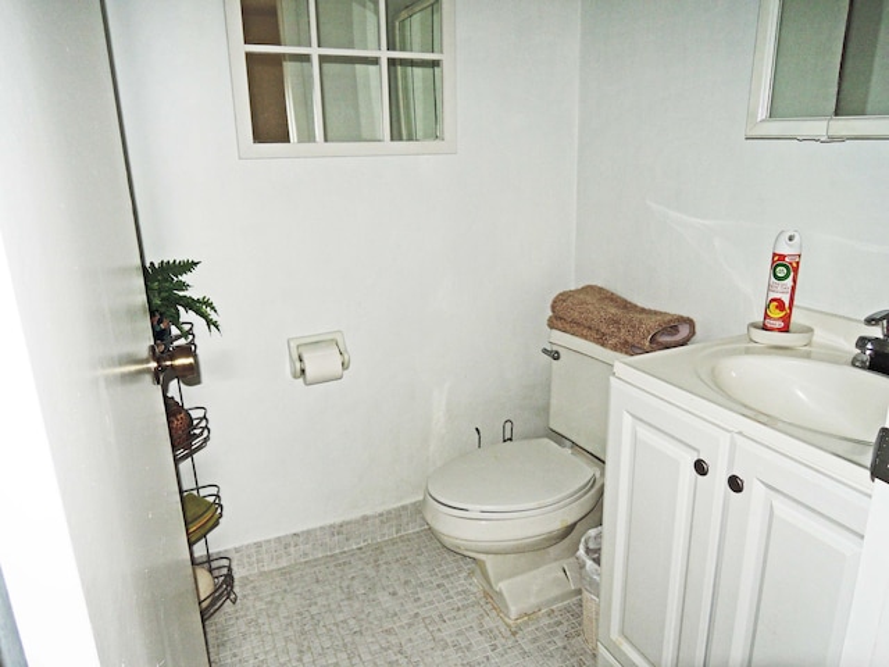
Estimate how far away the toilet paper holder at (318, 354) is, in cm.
195.0
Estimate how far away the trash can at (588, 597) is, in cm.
173.5
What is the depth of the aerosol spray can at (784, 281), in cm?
142.7
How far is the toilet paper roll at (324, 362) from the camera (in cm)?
190.3
